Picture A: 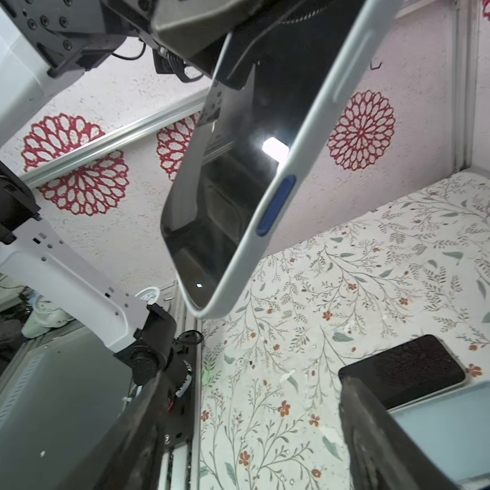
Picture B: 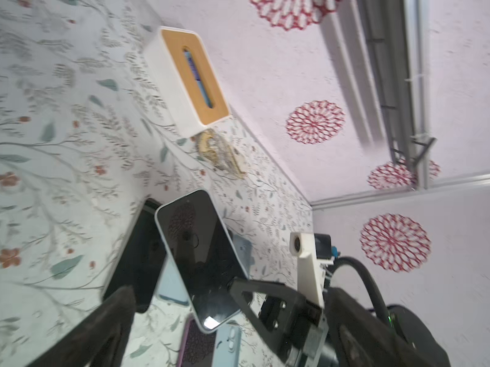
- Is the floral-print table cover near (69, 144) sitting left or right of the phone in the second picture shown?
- left
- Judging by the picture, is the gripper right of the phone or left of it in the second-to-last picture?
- left
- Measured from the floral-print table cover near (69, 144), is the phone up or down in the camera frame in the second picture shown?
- down
